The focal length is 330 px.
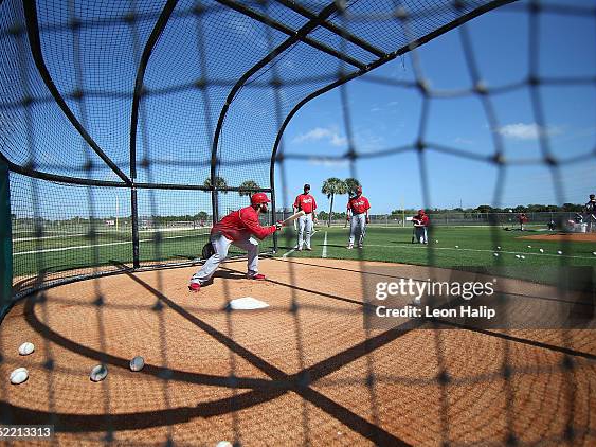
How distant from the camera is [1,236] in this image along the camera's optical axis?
349 centimetres

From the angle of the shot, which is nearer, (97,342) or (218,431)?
(218,431)

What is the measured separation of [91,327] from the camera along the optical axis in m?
3.10

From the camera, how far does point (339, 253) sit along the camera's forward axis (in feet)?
26.9

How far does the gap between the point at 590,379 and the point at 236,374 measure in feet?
7.05

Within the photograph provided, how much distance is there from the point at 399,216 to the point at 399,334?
3909 cm

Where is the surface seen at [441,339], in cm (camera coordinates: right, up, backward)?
(115, -93, -260)

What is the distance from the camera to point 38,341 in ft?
9.24

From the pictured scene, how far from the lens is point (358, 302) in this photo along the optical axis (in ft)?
12.2

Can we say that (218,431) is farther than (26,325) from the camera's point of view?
No

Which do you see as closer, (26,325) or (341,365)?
(341,365)

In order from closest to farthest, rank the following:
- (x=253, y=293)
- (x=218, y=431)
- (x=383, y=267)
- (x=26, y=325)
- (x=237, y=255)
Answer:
(x=218, y=431) → (x=26, y=325) → (x=253, y=293) → (x=383, y=267) → (x=237, y=255)

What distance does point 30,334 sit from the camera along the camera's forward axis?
298cm

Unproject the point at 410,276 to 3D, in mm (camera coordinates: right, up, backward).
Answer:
(1739, -829, -5045)

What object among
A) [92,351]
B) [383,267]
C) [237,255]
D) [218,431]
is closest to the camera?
[218,431]

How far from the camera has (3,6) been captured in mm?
2347

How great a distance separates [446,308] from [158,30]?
4598mm

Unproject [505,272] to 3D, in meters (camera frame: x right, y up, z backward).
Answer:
(3.24, -0.77, -5.05)

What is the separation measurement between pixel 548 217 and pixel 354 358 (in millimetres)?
25955

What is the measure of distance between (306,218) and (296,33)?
5.15m

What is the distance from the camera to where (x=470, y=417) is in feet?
5.43

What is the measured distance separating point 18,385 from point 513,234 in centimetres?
1646

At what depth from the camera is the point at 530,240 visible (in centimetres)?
1076
